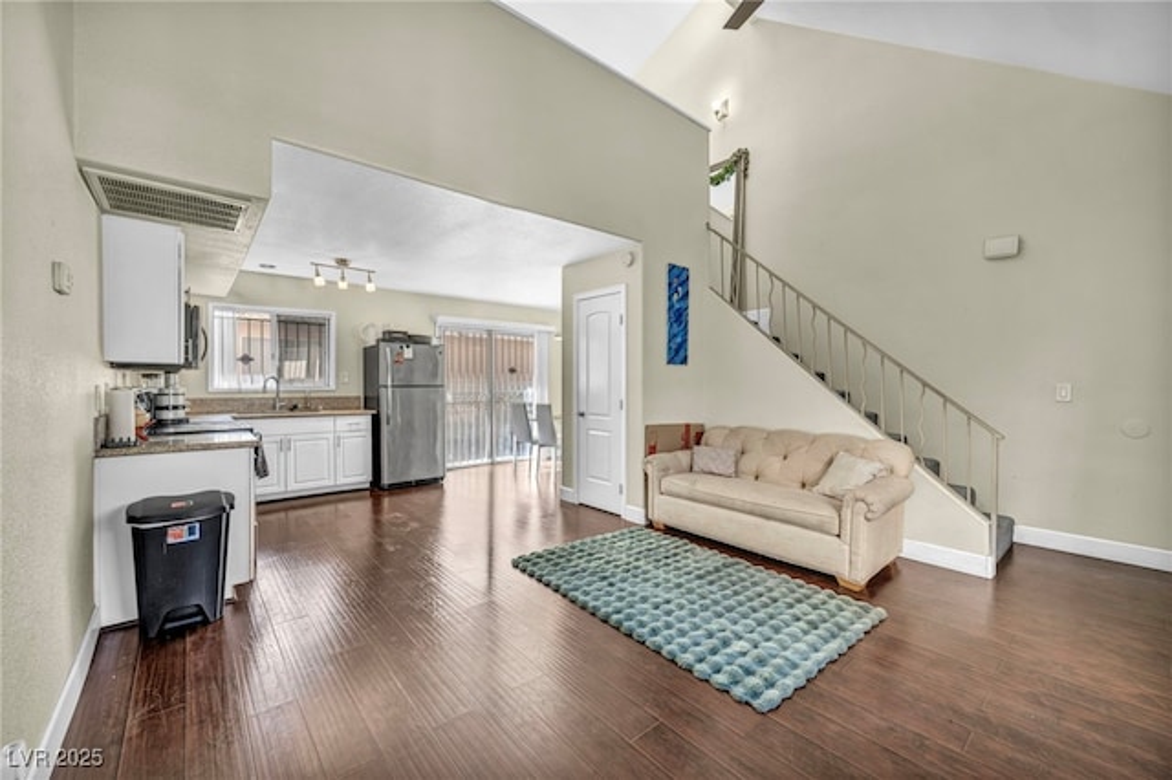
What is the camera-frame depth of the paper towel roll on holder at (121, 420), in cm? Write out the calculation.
Edges: (121, 387), (121, 446)
Actual span across the view: about 31.8 cm
Span in pixels = 446 - 387 = 59 px
Focal length: about 470 px
Distance = focal length * actual span / span in pixels = 470 * 31.8 / 59 = 253.3 cm
